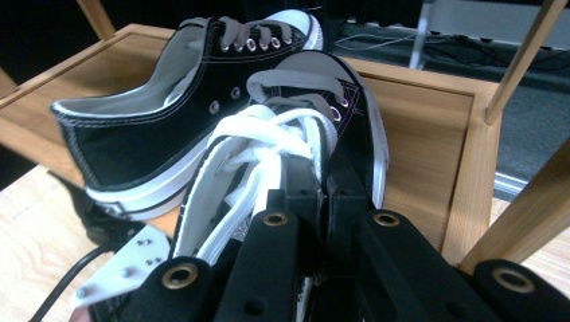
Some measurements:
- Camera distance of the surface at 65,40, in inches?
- 36.4 inches.
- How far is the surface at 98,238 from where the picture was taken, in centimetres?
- 36.1 centimetres.
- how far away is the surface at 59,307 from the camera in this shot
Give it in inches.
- 13.7 inches.
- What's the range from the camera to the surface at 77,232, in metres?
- 0.417 metres.
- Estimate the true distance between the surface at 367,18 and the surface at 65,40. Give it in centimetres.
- 169.3 centimetres.
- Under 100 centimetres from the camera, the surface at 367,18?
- No.
